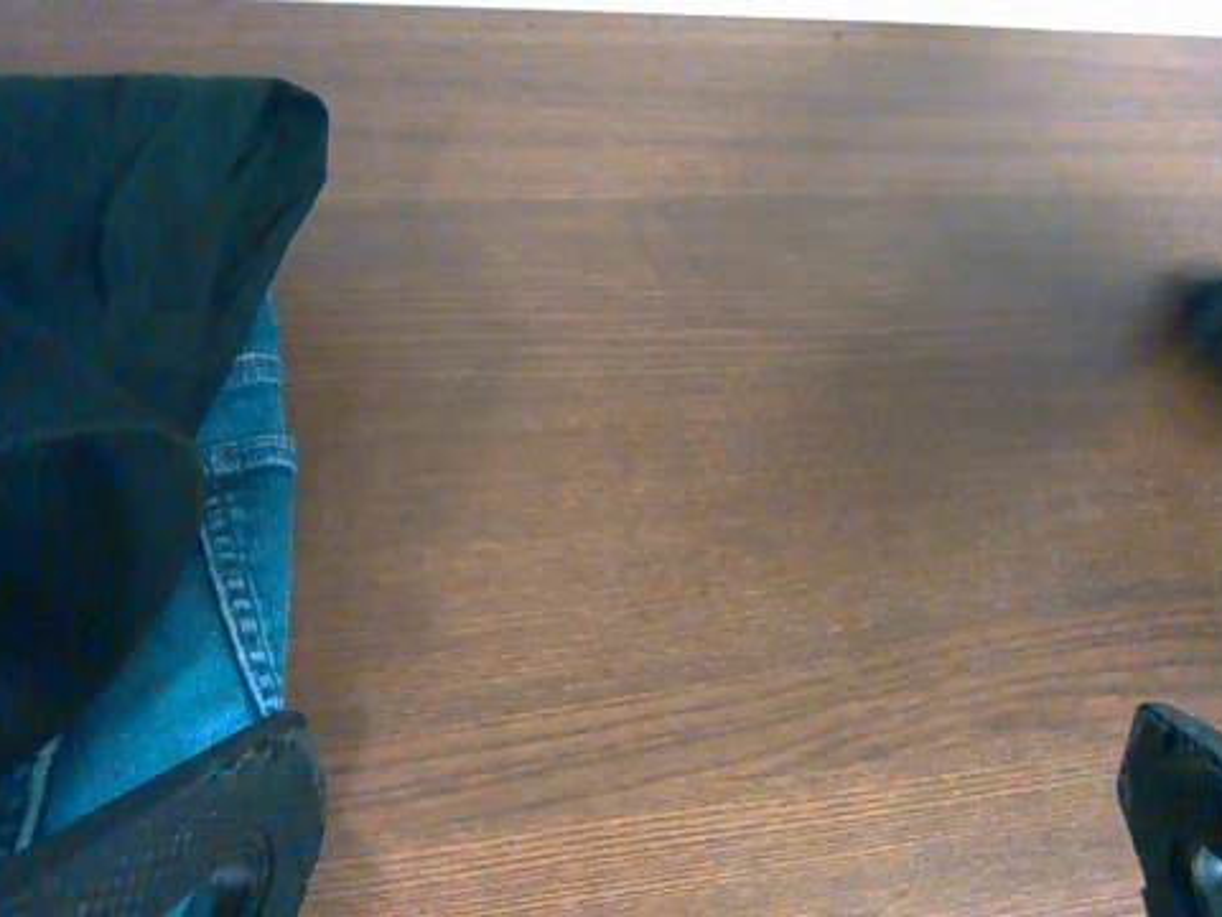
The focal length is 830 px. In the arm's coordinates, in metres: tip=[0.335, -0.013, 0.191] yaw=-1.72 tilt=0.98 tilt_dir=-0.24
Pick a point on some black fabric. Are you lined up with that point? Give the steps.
Black fabric: at (118, 189)
Where the gripper would land if lowered vertically: (642, 864)
Offset right in the image ~ -0.187 m
Offset up in the image ~ 0.191 m
Image right, in the arm's axes = (cos(yaw), sin(yaw)) = (cos(-1.72), sin(-1.72)) = (-0.149, -0.989)
Image up, in the arm's axes = (-sin(yaw), cos(yaw)) = (0.989, -0.149)
Move = offset right * image right + offset up * image up = -0.187 * (-0.149, -0.989) + 0.191 * (0.989, -0.149) = (0.217, 0.156) m
Goal = tip + move = (0.335, -0.013) + (0.217, 0.156) = (0.552, 0.143) m
Distance to move = sqrt(0.217**2 + 0.156**2) = 0.267 m
Lined up (within 0.02 m)? 0.267 >= 0.02, so no
